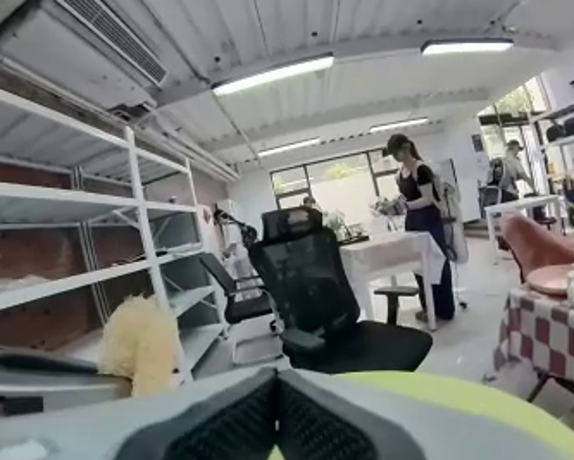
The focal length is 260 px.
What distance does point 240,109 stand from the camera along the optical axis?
368.8 centimetres

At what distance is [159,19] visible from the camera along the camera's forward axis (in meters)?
1.685

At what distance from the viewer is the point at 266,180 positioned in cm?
521.9

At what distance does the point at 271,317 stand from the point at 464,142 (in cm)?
539.8

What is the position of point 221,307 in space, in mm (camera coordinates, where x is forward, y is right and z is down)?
(2667, -701, 834)

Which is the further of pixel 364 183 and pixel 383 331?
pixel 364 183

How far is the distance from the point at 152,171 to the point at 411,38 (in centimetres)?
316.4

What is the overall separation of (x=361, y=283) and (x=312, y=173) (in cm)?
376.3

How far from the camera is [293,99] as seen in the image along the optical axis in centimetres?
372.6

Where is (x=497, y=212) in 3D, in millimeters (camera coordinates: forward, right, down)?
(2860, 2703, -240)

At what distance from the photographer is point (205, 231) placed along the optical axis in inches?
110.99

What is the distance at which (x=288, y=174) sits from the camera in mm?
5202

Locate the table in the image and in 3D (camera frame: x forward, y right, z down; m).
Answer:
(480,398), at (0.305, 0.300, 0.255)

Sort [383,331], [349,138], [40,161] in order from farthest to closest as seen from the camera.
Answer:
[349,138] > [40,161] > [383,331]

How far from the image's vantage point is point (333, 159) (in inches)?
206.32

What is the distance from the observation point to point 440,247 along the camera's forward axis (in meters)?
1.875

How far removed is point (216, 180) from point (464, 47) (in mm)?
4597

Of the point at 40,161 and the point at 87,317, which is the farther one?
the point at 87,317

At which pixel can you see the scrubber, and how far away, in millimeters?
(140,340), 135 millimeters
